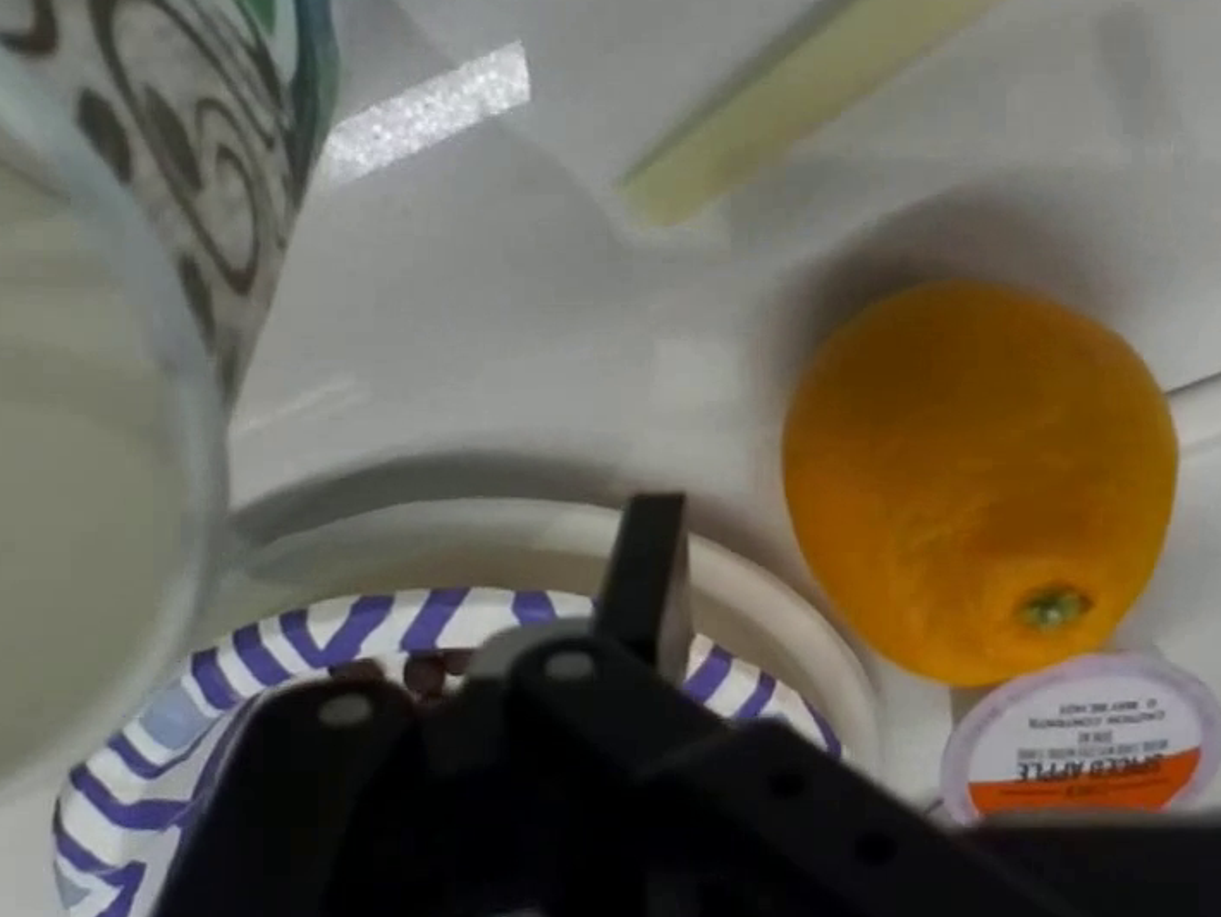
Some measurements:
### When the fruit located at [981, 430] is dragged toward the photo's centre, which side of it trails, right or left?
right

### If this photo were rotated 360 degrees, which side would the round paper bowl located at [133, 792] be on, right or left?
left

### Is it true that the part of the round paper bowl located at [133, 792] is anywhere but the left half of the image?
no

